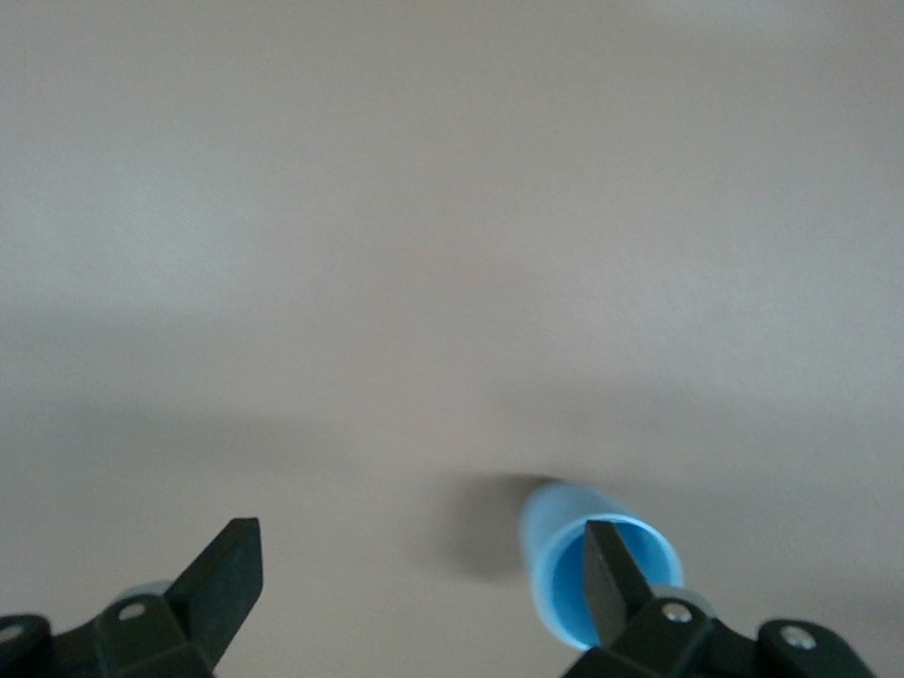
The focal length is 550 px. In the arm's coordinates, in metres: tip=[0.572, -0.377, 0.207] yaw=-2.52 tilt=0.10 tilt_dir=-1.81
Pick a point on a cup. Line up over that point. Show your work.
Cup: at (557, 512)
Going straight down, the gripper lands at: (419, 429)
Gap right in the image ≈ 0.080 m
Gap up in the image ≈ -0.040 m
Image right, in the arm's axes = (cos(yaw), sin(yaw)) = (cos(-2.52), sin(-2.52)) = (-0.813, -0.582)
Image up, in the arm's axes = (-sin(yaw), cos(yaw)) = (0.582, -0.813)
Move = gap right * image right + gap up * image up = 0.080 * (-0.813, -0.582) + (-0.040) * (0.582, -0.813) = (-0.088, -0.014) m
Target = tip + move = (0.572, -0.377) + (-0.088, -0.014) = (0.484, -0.391) m
Length of the move = sqrt((-0.088)^2 + (-0.014)^2) = 0.089 m
Lined up before moving (within 0.02 m)? 0.089 >= 0.02, so no
